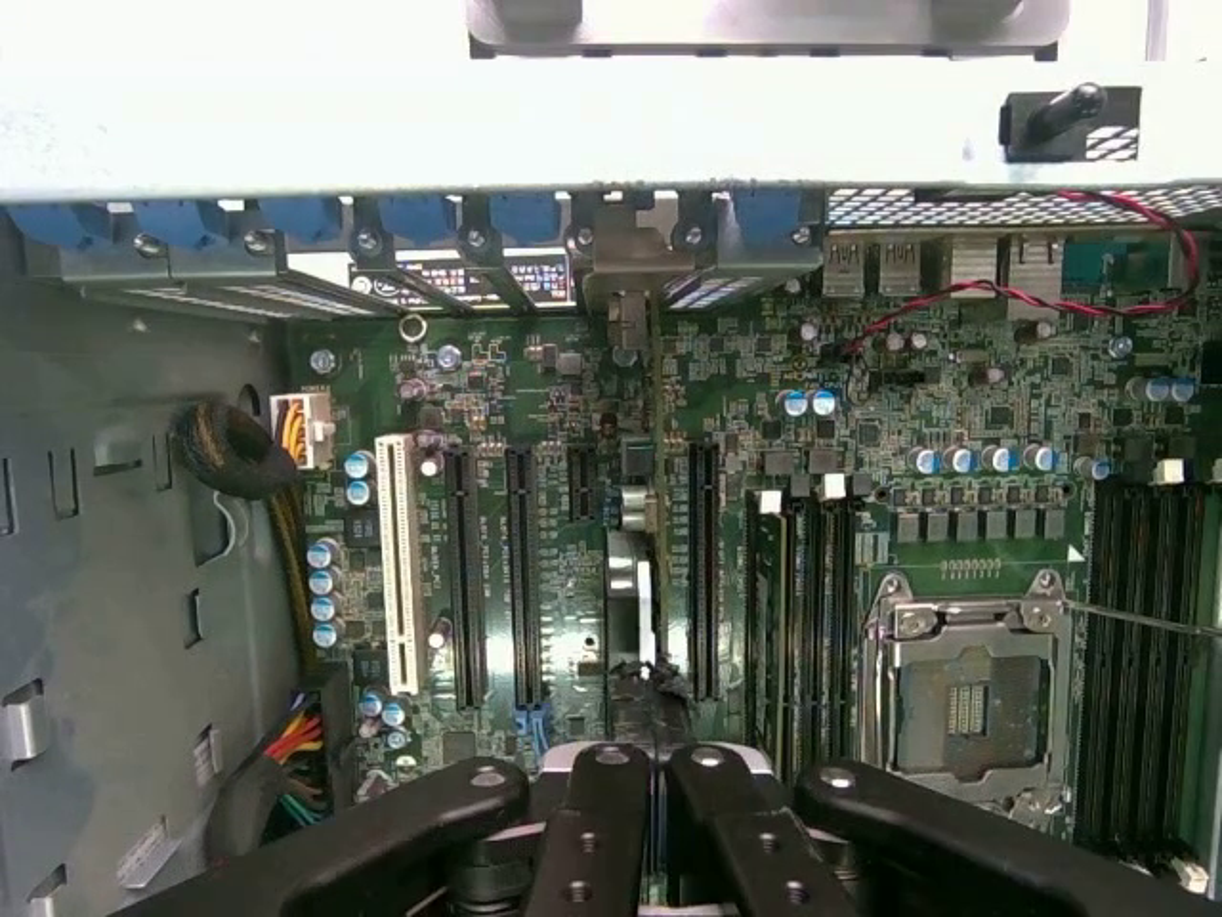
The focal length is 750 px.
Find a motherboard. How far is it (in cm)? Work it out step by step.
Position in the image: (850, 543)
Opposite edges: (307, 513), (1200, 573)
Span in the image = sqrt((1200 - 307)^2 + (573 - 513)^2) = 895 px
True span ≈ 31.4 cm
Depth = focal length * true span / span in the image = 750 * 31.4 / 895 = 26.3 cm
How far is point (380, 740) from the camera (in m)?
0.263
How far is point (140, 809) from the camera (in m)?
0.173
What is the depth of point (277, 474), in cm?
20.5
